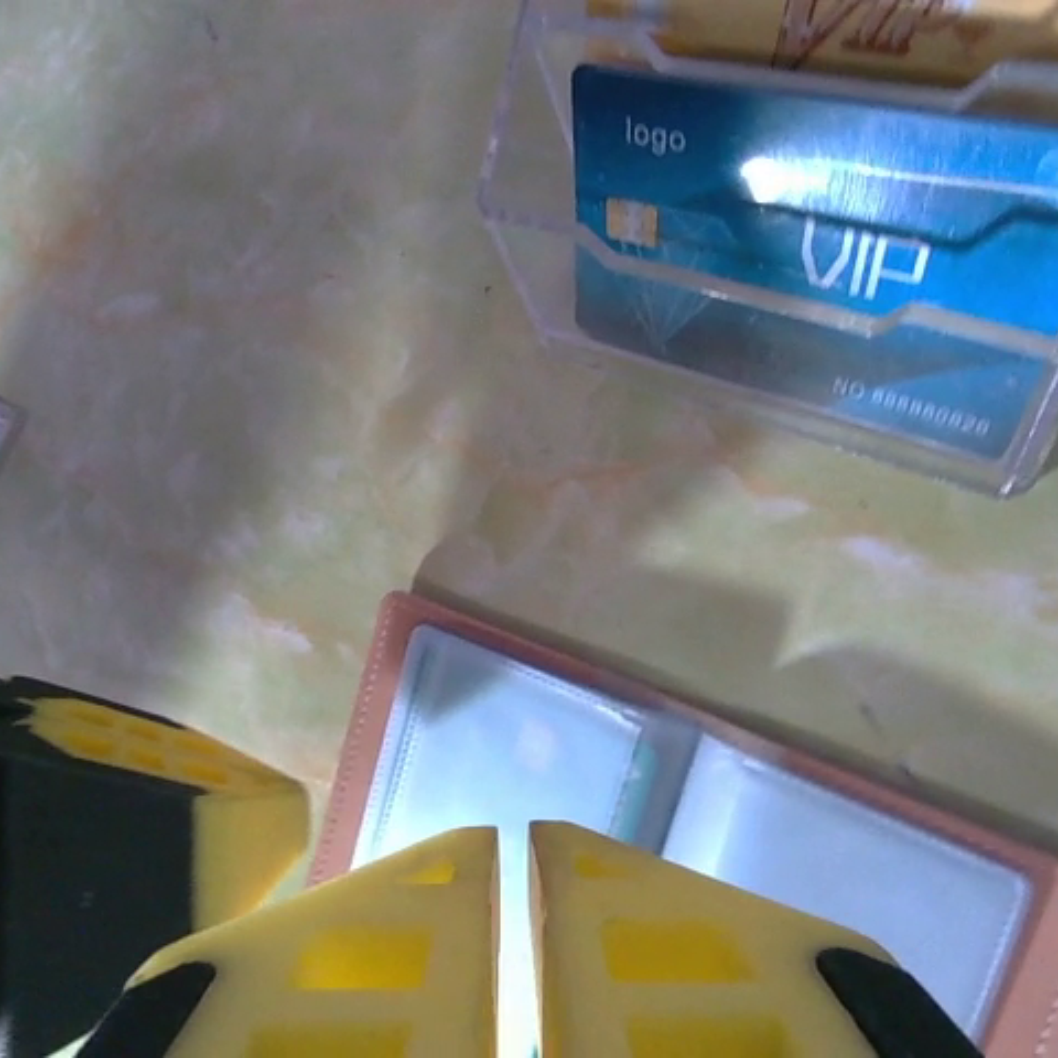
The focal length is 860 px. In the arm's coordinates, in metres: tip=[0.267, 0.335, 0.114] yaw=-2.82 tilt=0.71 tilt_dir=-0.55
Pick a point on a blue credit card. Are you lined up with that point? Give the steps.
Blue credit card: at (845, 241)
Spot straight below the gripper: (733, 743)
Offset right in the picture ≈ 0.030 m
Offset up in the picture ≈ 0.088 m
Picture right, in the arm's axes = (cos(yaw), sin(yaw)) = (cos(-2.82), sin(-2.82)) = (-0.949, -0.316)
Picture up, in the arm's axes = (-sin(yaw), cos(yaw)) = (0.316, -0.949)
Move = offset right × picture right + offset up × picture up = 0.030 × (-0.949, -0.316) + 0.088 × (0.316, -0.949) = (-0.001, -0.093) m
Target = tip + move = (0.267, 0.335) + (-0.001, -0.093) = (0.266, 0.242) m
Length of the move = √((-0.001)² + (-0.093)²) = 0.093 m
Lined up (within 0.02 m)? 0.093 ≥ 0.02, so no
